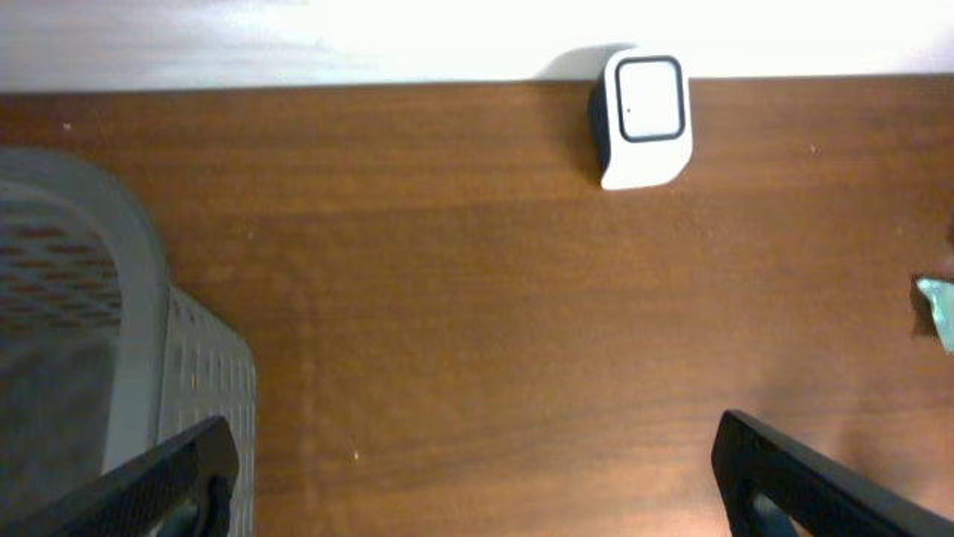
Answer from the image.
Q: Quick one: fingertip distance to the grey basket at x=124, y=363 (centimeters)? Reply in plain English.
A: The gap from the gripper tips to the grey basket at x=124, y=363 is around 16.5 centimeters.
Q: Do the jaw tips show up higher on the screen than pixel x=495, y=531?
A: Yes.
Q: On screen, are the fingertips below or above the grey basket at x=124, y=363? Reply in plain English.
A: In the picture, the fingertips are below the grey basket at x=124, y=363.
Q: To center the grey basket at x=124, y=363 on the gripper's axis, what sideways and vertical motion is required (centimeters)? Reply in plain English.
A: The alignment correction needed for the grey basket at x=124, y=363 in the tool frame is 13.8 centimeters left and 4.3 centimeters down.
